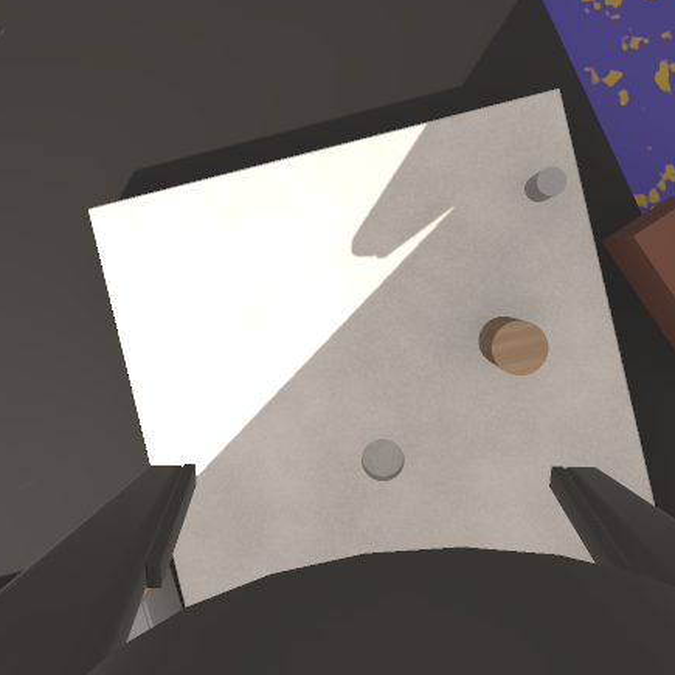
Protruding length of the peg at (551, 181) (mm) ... 13
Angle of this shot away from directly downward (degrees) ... 5
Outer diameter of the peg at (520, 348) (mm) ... 14
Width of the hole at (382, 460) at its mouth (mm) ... 12
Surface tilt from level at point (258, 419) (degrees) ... 0
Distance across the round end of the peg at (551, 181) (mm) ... 8
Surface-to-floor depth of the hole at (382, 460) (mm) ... 5
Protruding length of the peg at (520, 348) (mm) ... 20
